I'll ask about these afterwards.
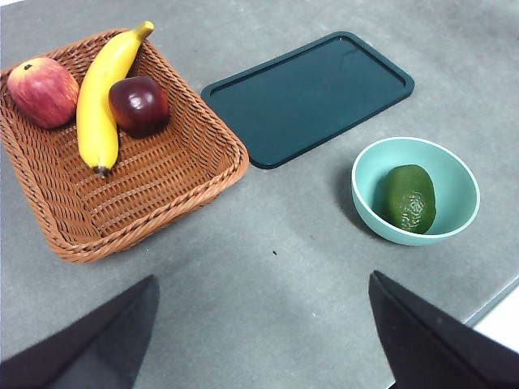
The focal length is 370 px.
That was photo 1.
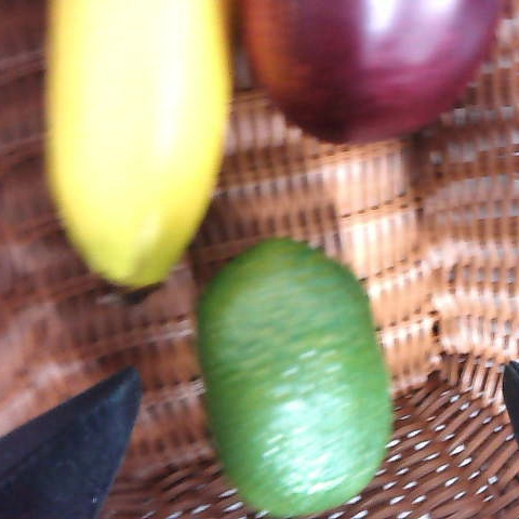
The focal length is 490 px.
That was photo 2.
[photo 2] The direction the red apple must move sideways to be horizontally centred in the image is left.
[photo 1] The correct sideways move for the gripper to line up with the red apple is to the left.
